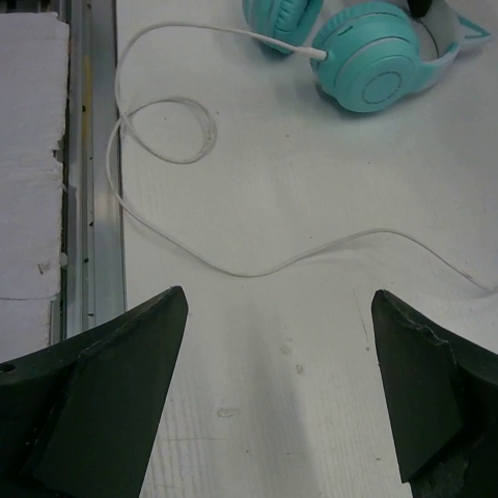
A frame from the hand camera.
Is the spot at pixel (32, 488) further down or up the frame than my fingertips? down
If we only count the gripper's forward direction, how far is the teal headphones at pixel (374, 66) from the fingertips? 22.4 cm
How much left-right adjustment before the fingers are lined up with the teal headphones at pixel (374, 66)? right 6.5 cm
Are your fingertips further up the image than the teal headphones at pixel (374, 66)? no
